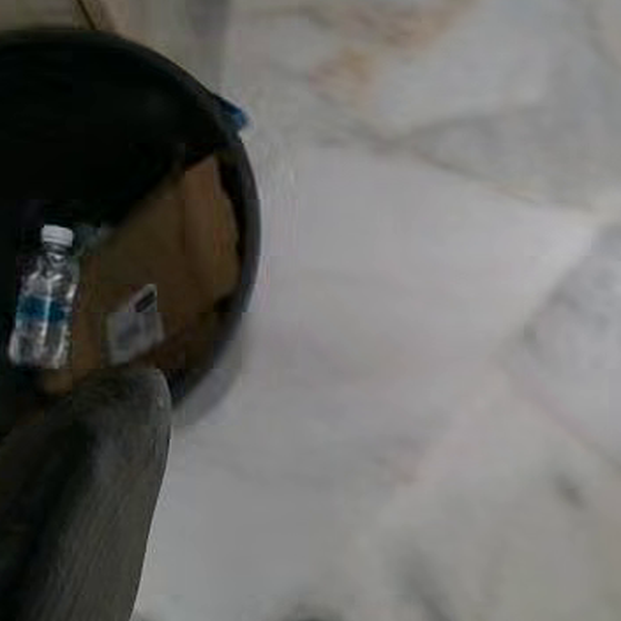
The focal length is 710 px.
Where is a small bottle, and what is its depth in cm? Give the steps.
Pixel: (41, 330)
Endpoints: (36, 368), (53, 226)
Span in the image = √((53 - 36)² + (368 - 226)²) = 143 px
True span ≈ 13.1 cm
Distance = focal length × true span / span in the image = 710 × 13.1 / 143 = 65.0 cm
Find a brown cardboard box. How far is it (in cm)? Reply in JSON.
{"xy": [179, 242], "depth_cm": 53.8}
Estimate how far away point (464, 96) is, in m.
0.74
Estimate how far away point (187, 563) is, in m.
0.65
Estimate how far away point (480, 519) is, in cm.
65.3
